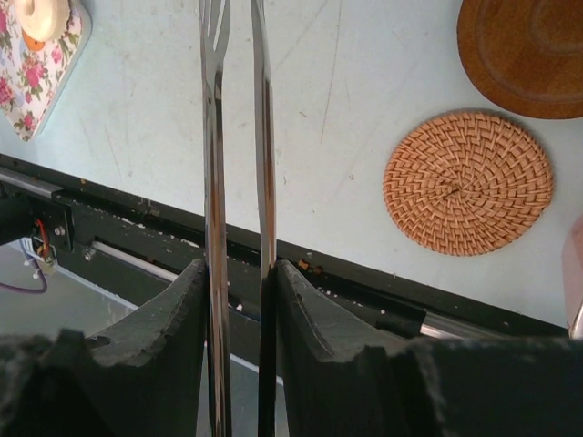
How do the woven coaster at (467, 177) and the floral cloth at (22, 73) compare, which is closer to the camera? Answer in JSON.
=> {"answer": "woven coaster"}
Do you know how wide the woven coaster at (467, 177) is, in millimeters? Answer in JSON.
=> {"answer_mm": 97}
